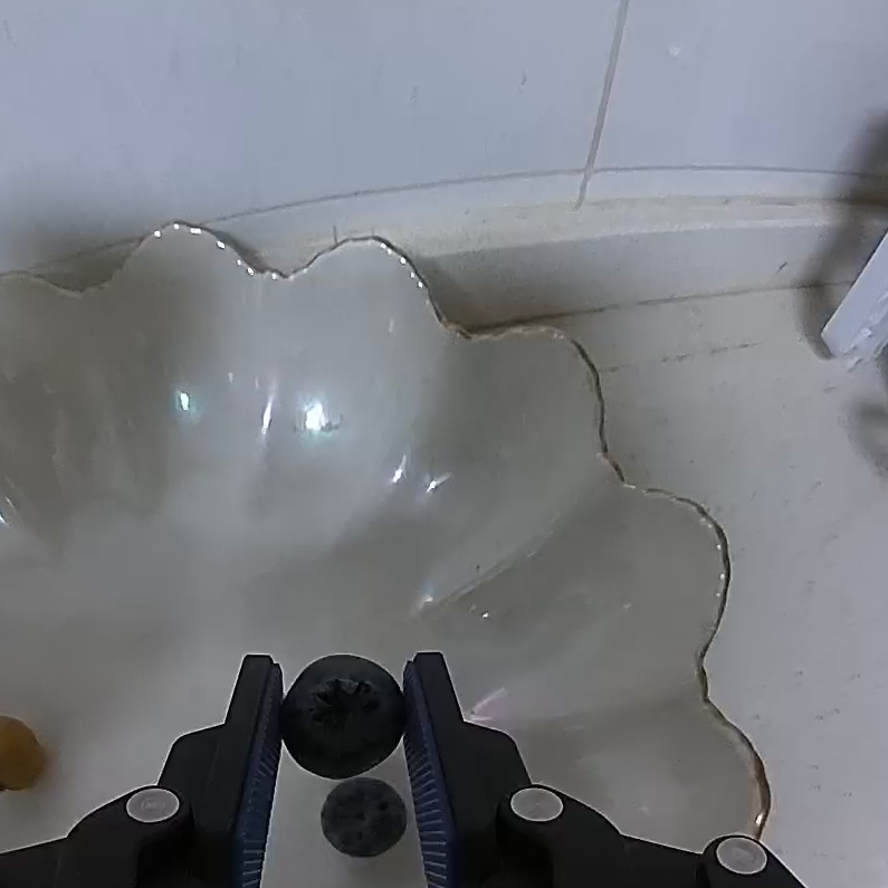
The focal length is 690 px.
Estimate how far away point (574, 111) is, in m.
0.200
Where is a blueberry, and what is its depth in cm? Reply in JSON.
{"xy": [341, 707], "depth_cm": 11.0}
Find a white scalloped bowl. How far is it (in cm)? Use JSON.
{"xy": [166, 470], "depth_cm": 22.5}
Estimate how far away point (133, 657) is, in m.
0.207
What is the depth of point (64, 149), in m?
0.177
